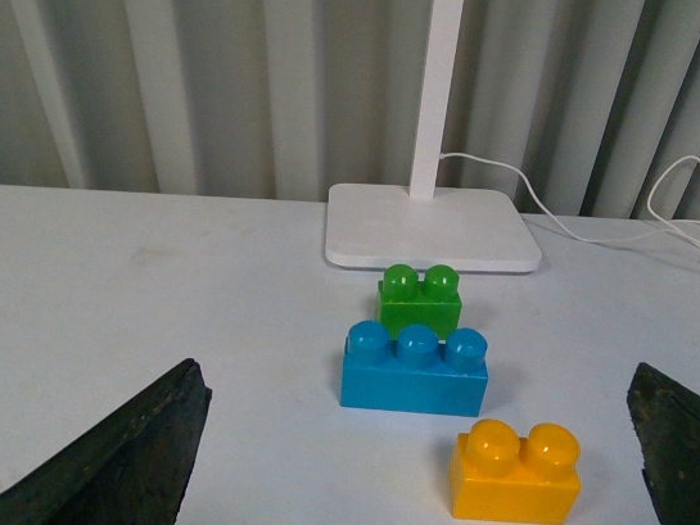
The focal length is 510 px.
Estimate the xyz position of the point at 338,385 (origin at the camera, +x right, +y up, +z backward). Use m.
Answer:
(-0.008, -0.090, -0.369)

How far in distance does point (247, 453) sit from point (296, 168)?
0.421 metres

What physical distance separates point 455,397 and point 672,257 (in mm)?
376

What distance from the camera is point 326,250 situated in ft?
1.666

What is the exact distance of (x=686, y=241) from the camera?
592 mm

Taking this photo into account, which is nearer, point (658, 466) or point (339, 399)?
point (658, 466)

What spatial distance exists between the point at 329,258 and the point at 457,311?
0.515ft

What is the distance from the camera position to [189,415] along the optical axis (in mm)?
90

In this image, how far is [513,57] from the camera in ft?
1.903

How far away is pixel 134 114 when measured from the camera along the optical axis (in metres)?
0.663

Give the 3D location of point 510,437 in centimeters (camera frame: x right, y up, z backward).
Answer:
(8.4, -9.1, -26.1)

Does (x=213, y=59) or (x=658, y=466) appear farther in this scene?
(x=213, y=59)

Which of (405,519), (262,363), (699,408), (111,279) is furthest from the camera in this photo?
(111,279)

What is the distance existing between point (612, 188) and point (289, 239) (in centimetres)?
39.9

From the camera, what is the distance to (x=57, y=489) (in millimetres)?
64

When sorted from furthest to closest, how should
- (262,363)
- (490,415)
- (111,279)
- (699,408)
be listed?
(111,279) → (262,363) → (490,415) → (699,408)

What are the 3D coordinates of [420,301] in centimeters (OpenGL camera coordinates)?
(5.5, -3.0, -39.4)

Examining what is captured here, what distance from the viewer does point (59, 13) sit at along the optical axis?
23.54 inches

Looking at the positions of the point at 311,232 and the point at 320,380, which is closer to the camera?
the point at 320,380

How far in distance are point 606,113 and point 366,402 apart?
457mm

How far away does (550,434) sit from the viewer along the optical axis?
0.263 m

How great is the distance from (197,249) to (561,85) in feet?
1.499

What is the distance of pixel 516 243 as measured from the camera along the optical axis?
530 millimetres
